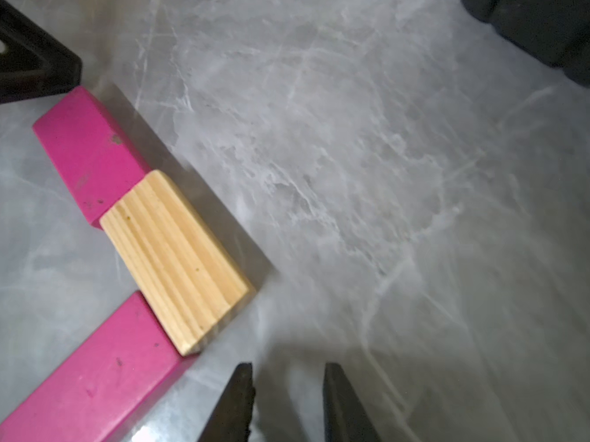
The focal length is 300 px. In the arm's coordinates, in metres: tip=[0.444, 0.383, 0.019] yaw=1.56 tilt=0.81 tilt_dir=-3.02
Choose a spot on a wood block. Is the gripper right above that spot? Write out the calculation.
Wood block: at (179, 259)
Spot straight below the gripper: (291, 377)
Error right in the picture ≈ -0.037 m
Error up in the picture ≈ 0.036 m
Picture right, in the arm's axes = (cos(yaw), sin(yaw)) = (cos(1.56), sin(1.56)) = (0.011, 1.000)
Picture up, in the arm's axes = (-sin(yaw), cos(yaw)) = (-1.000, 0.011)
Move = error right × picture right + error up × picture up = -0.037 × (0.011, 1.000) + 0.036 × (-1.000, 0.011) = (-0.036, -0.037) m
New position = tip + move = (0.444, 0.383) + (-0.036, -0.037) = (0.408, 0.346) m
Distance to move = √((-0.036)² + (-0.037)²) = 0.052 m
Lined up (within 0.02 m)? 0.052 ≥ 0.02, so no
